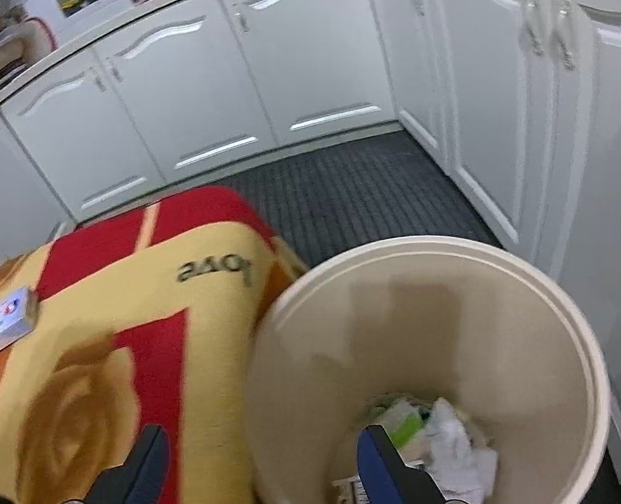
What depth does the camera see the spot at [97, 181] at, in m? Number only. 1.41
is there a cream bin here yes
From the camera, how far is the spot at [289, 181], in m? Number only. 1.36
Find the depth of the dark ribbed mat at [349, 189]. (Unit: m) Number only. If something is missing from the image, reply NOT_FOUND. 1.24
